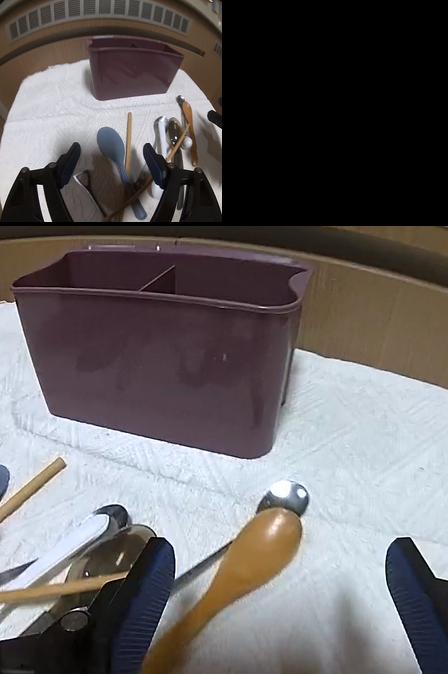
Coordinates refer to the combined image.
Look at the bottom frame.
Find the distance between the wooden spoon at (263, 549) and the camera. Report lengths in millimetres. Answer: Somewhere near 183 mm.
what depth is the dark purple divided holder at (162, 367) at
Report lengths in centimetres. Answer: Around 20.9 cm.
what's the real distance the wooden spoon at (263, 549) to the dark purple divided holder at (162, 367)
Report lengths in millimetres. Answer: Around 110 mm, point to point.
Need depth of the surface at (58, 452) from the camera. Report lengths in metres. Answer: Looks like 0.239 m.
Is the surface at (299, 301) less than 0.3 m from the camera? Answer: Yes
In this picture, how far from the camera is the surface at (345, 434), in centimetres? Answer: Maybe 25.6 cm.
